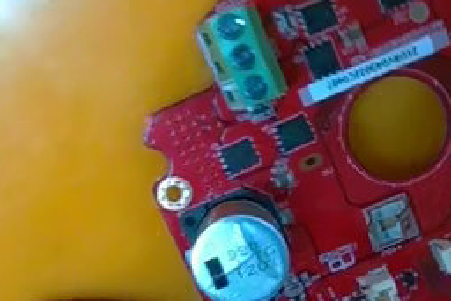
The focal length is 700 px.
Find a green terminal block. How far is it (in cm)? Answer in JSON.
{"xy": [238, 50], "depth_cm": 10.8}
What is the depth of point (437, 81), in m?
0.12
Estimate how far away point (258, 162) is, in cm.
12.7
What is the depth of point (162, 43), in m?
0.12
